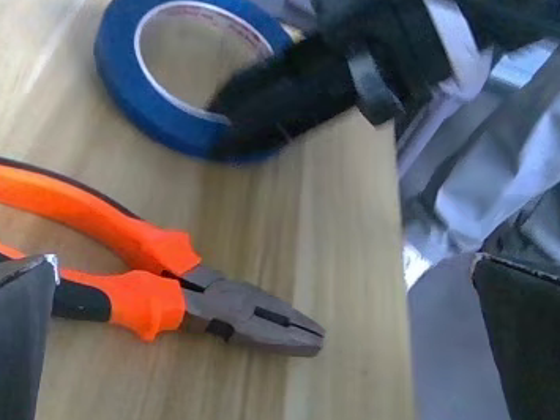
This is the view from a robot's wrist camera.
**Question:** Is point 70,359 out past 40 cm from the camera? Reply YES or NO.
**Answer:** NO.

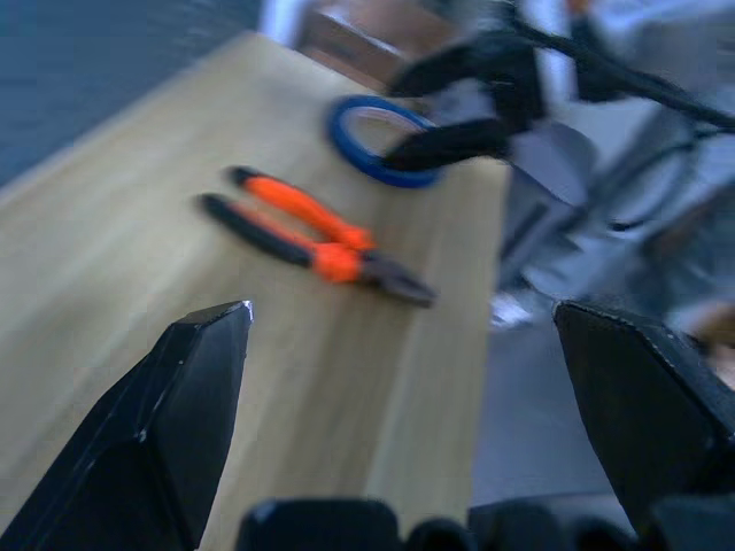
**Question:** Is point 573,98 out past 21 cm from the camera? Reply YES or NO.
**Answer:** YES.

